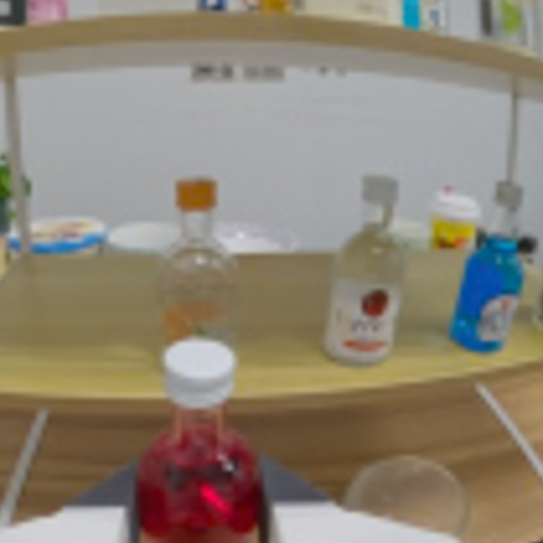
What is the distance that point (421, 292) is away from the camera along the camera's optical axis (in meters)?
0.336

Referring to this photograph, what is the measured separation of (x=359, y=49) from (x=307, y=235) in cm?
204.4

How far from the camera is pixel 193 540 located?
100 mm

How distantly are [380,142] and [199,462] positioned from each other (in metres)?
2.156

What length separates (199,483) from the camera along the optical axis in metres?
0.099

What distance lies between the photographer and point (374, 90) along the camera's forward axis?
1975 mm

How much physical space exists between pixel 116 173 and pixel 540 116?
236.4 cm

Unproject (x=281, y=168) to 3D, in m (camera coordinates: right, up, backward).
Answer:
(0.056, 0.473, -2.049)

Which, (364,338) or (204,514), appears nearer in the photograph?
(204,514)

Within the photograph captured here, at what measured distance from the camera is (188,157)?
1.956 meters

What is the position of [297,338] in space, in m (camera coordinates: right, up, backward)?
(0.016, -0.040, -0.267)

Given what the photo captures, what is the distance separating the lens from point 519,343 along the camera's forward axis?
264 millimetres

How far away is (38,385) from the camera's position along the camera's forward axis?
20.2 cm

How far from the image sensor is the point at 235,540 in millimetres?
106

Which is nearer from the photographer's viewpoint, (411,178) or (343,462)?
(343,462)

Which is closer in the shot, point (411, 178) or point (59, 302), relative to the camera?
point (59, 302)

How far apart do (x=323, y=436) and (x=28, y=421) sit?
11.24 inches
